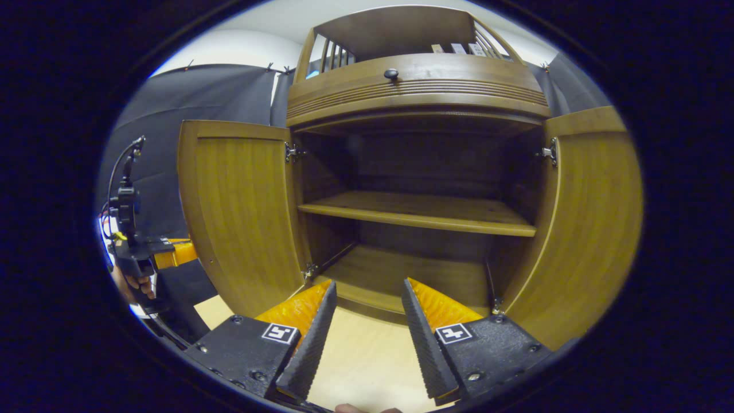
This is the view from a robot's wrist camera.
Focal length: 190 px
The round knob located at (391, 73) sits 0.232 m from the camera.
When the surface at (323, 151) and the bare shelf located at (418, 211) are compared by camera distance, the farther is the surface at (323, 151).
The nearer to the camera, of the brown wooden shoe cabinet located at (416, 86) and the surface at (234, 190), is the brown wooden shoe cabinet located at (416, 86).
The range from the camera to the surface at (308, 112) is 0.334 m.
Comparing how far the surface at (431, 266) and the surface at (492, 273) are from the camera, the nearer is the surface at (492, 273).
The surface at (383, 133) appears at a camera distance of 0.532 m.
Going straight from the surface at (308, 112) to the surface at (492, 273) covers 0.717 m.
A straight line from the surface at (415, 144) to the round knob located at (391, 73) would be 0.318 m long.
